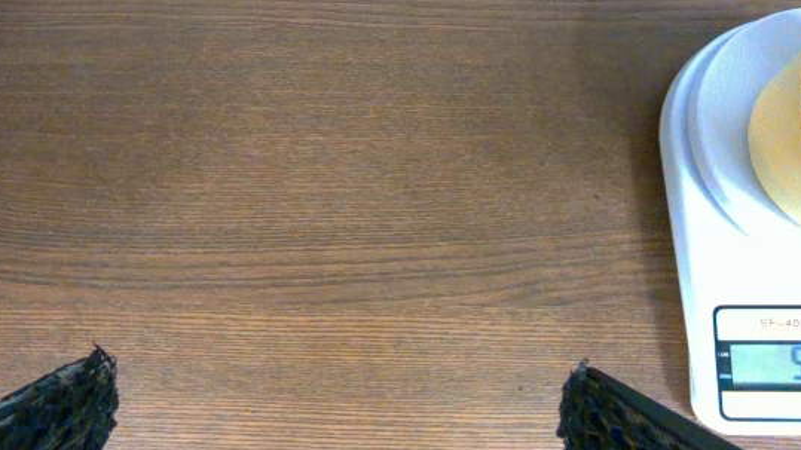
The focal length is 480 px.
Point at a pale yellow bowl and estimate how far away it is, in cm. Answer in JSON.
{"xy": [783, 144], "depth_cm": 21.7}
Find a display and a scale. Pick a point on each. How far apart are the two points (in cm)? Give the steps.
Display: at (767, 364), depth: about 23.5 cm
Scale: at (748, 253), depth: about 24.2 cm
Gap across the image: about 5.4 cm
Depth gap = 24.2 - 23.5 = 0.7 cm
Straight-line distance = sqrt(gap across the image^2 + depth gap^2) = sqrt(5.4^2 + 0.7^2) = 5.4 cm
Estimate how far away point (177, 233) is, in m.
0.273
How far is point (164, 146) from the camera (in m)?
0.285
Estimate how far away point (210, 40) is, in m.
0.301
